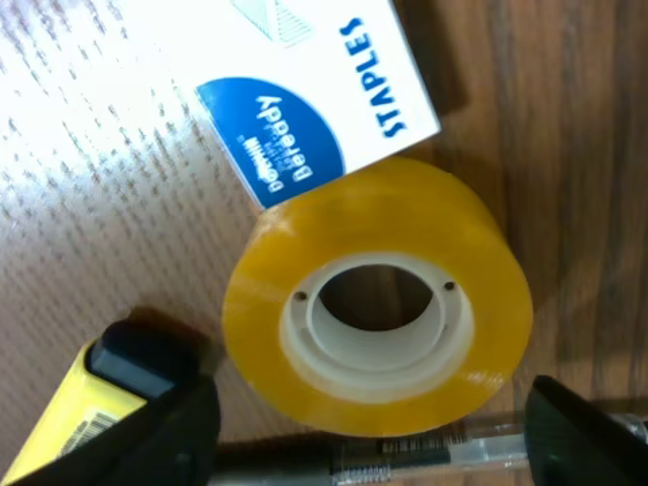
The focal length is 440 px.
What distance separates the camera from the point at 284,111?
0.208ft

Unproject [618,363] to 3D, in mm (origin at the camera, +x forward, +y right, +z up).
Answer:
(99, 72, -29)

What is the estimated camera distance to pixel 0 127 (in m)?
0.09

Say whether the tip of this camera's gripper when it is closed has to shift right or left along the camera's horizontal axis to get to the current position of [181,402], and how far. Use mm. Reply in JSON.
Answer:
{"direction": "left", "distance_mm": 35}

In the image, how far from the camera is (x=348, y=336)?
0.10 m

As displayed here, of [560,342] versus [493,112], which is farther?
[560,342]

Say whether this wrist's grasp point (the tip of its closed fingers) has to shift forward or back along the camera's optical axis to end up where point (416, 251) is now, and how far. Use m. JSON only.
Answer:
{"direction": "back", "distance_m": 0.026}

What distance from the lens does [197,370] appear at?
108 millimetres

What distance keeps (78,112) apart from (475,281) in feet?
0.25

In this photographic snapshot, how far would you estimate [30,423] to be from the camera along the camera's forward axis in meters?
0.13

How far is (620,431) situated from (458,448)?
57 mm

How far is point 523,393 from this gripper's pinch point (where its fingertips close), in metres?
0.04

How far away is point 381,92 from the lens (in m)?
0.06

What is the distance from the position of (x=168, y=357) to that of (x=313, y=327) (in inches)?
1.44

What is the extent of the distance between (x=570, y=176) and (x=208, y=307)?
0.08 metres

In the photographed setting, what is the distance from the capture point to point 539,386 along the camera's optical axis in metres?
0.09

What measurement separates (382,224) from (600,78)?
1.78 inches

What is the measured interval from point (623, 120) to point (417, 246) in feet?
0.14

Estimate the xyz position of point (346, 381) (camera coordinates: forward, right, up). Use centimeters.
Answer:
(9.1, 0.5, -2.9)

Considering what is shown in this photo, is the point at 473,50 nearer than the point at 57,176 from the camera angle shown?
Yes

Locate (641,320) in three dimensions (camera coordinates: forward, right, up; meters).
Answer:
(0.093, 0.073, -0.018)

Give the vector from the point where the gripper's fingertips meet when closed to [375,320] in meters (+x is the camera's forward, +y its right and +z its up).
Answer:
(0.005, 0.003, 0.016)

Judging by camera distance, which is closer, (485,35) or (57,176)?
(485,35)

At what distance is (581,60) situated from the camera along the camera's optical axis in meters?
0.07

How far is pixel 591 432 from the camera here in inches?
2.58
